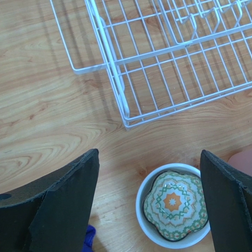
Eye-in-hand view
How far apart sideways are the gripper tips and the small white patterned bowl seen at (174, 206), and in what direction, in centimeters? No need to be exact. Answer in JSON. Use signs: + is right.

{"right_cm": 4}

how far ahead along the gripper direction is the small white patterned bowl seen at (174, 206)
(Unit: centimeters) No need to be exact. Answer in JSON.

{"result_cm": 6}

